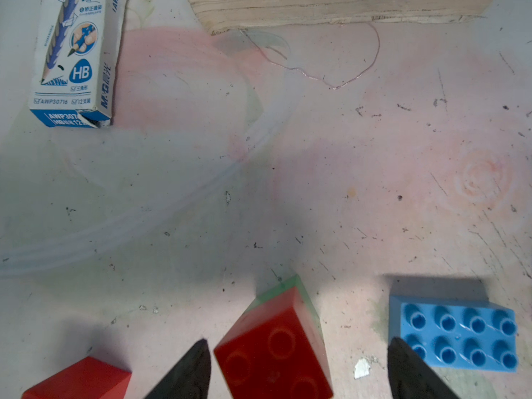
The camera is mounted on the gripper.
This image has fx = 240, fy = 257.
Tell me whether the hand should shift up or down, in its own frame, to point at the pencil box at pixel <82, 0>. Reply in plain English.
In gripper coordinates, pointing straight at the pencil box at pixel <82, 0> requires the gripper to move up.
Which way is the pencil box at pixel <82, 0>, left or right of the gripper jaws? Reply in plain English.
To reach the pencil box at pixel <82, 0>, the hand has to go left.
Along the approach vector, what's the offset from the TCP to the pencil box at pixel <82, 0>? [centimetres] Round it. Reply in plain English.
The axial distance from the jaws to the pencil box at pixel <82, 0> is 15 centimetres.
